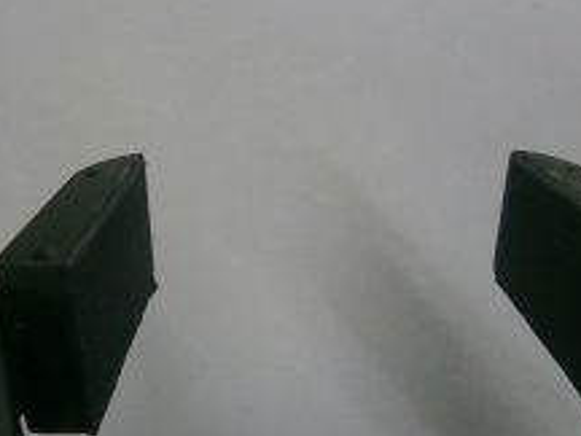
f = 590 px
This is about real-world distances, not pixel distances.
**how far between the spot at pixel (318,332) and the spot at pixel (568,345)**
2.6 in.

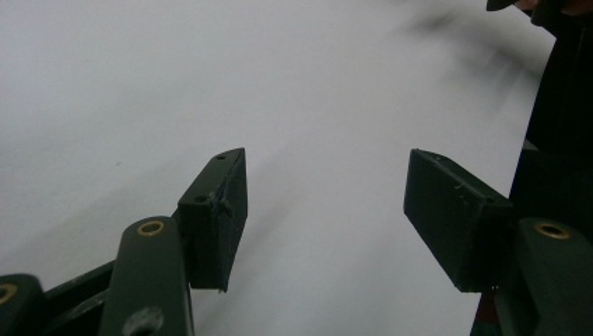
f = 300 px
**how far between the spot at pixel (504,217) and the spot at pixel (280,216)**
4.0 in.

